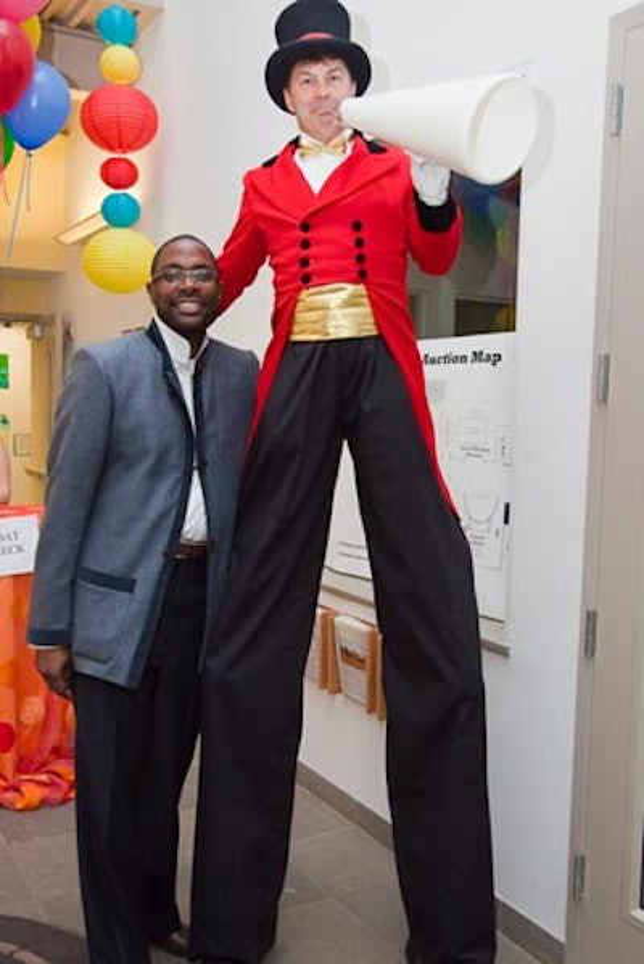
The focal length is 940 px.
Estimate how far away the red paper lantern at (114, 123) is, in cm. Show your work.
Opposite edges: (79, 119), (159, 119)
Real size ≈ 29.8 cm
Size in pixels = 159 - 79 = 80 px
Distance from the camera = focal length * real size / size in pixels = 940 * 29.8 / 80 = 350.1 cm
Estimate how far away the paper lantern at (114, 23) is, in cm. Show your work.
Opposite edges: (95, 25), (138, 25)
Real size ≈ 16.4 cm
Size in pixels = 138 - 95 = 43 px
Distance from the camera = focal length * real size / size in pixels = 940 * 16.4 / 43 = 358.5 cm
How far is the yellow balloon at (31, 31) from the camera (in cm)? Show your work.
Opposite edges: (24, 21), (37, 51)
Real size ≈ 10.2 cm
Size in pixels = sqrt((37 - 24)^2 + (51 - 21)^2) = 33 px
Distance from the camera = focal length * real size / size in pixels = 940 * 10.2 / 33 = 290.5 cm
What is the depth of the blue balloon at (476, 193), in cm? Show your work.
Opposite edges: (453, 182), (497, 194)
Real size ≈ 11.0 cm
Size in pixels = sqrt((497 - 453)^2 + (194 - 182)^2) = 46 px
Distance from the camera = focal length * real size / size in pixels = 940 * 11.0 / 46 = 224.8 cm
